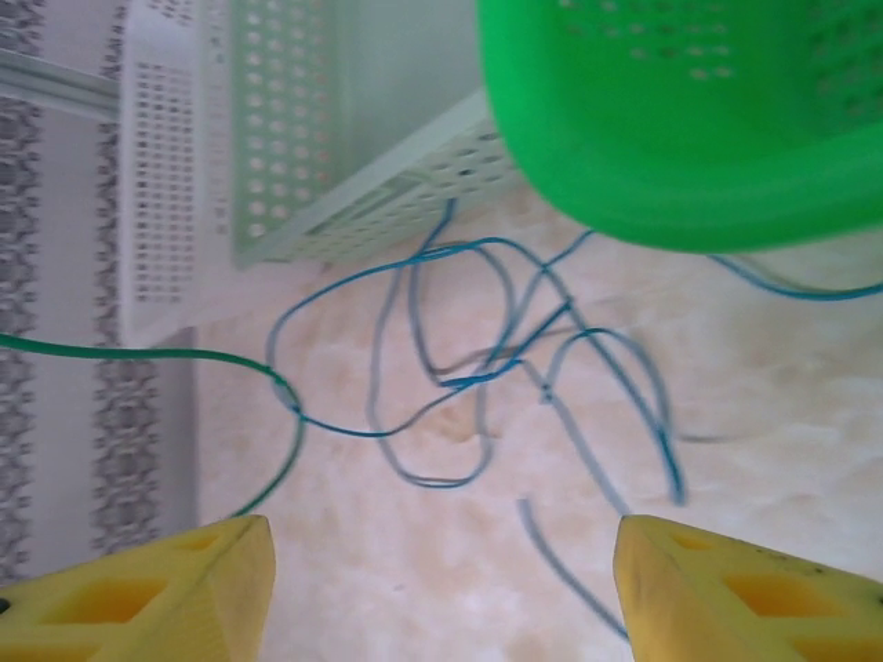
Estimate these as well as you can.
the white basket at (353, 109) side relative to gripper (left/right)	Left.
forward reach from fingertips to the white basket at (353, 109)	13.6 inches.
the bright green basket at (682, 124) offset from gripper (L/R)	Right: 2.4 inches.
the bright green basket at (682, 124) camera range	5.4 inches.
